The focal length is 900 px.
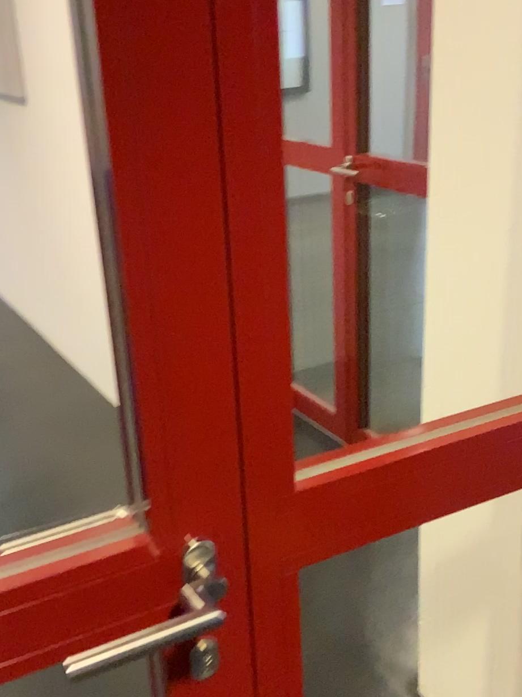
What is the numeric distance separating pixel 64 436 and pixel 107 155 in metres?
3.04

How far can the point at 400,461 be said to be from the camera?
0.93 m

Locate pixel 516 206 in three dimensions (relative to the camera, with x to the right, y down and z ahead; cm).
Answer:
(41, -23, 145)

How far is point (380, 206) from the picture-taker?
3.08m

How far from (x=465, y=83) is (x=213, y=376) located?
3.18 ft

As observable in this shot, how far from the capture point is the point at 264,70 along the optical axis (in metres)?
0.73

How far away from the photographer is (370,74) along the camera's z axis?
2849 millimetres

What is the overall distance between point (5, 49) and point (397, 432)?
3724mm

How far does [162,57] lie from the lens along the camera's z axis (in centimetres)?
69

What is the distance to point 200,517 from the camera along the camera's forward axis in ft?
2.74

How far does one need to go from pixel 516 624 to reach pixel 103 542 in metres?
1.16

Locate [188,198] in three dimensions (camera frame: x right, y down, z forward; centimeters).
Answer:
(-6, -12, 73)

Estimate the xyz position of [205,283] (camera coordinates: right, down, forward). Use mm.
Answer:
(-47, -55, 765)

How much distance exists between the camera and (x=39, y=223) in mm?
4260

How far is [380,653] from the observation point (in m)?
2.28

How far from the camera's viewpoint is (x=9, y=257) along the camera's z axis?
4746mm

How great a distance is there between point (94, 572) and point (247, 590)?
161 mm
